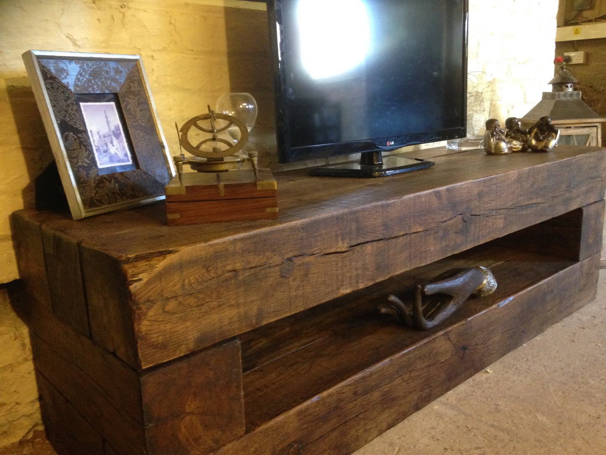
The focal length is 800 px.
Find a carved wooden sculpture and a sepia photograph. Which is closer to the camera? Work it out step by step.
Carved wooden sculpture: pixel (440, 296), depth ~ 164.1 cm
Sepia photograph: pixel (106, 134), depth ~ 139.9 cm
Comparison: 139.9 < 164.1
Answer: sepia photograph
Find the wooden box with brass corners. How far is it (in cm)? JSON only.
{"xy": [221, 197], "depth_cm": 125.1}
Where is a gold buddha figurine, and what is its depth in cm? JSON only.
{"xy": [495, 139], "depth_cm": 190.7}
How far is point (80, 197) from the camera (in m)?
1.326
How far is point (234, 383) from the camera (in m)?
1.251
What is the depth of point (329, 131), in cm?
164.7
